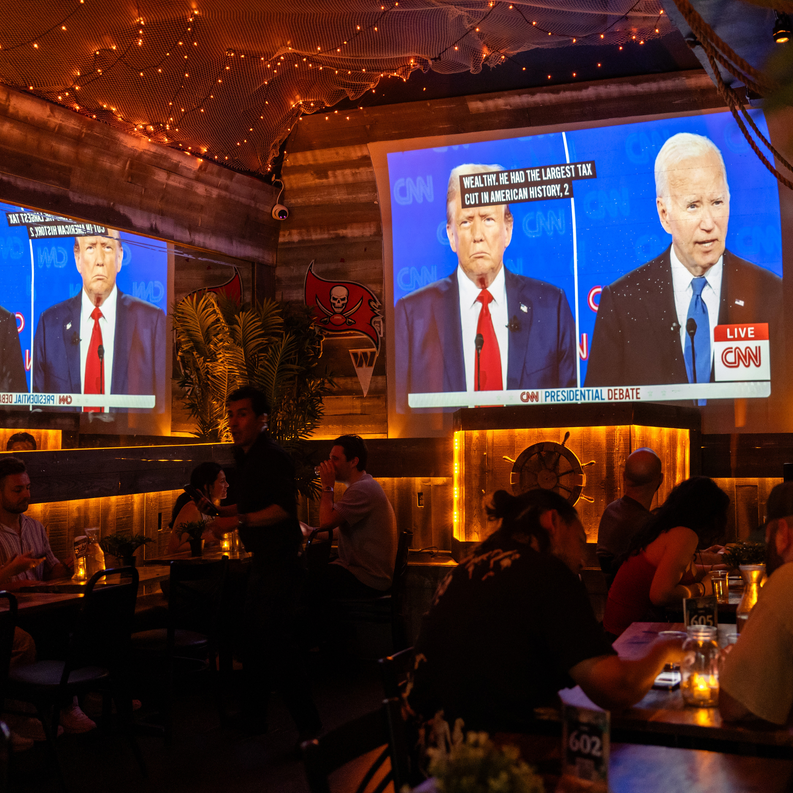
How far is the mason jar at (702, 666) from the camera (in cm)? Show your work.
Endpoints: (701, 625), (699, 706)
Actual span ≈ 22.2 cm
Span in the image = √((701 - 699)² + (706 - 625)²) = 81 px
Focal length ≈ 930 px
Depth = focal length · actual span / span in the image = 930 · 22.2 / 81 = 254.9 cm
